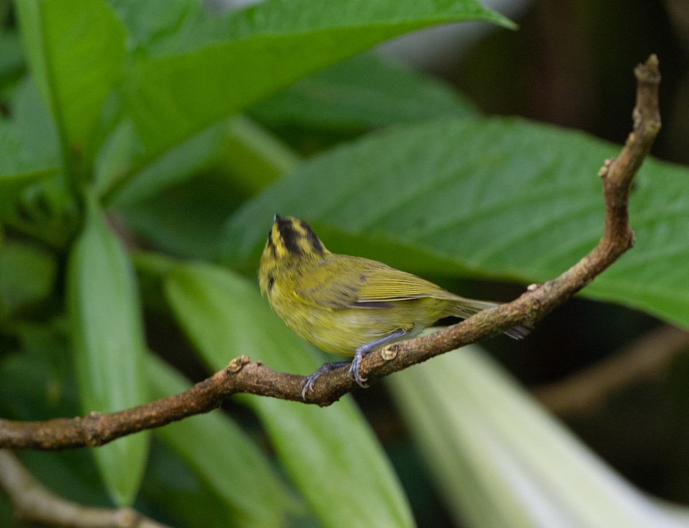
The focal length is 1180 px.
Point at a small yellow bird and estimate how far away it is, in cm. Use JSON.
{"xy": [349, 297], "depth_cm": 37.8}
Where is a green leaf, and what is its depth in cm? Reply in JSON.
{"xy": [109, 345], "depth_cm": 44.3}
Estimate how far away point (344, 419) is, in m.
0.46
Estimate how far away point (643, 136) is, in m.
0.27
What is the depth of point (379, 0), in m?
0.44
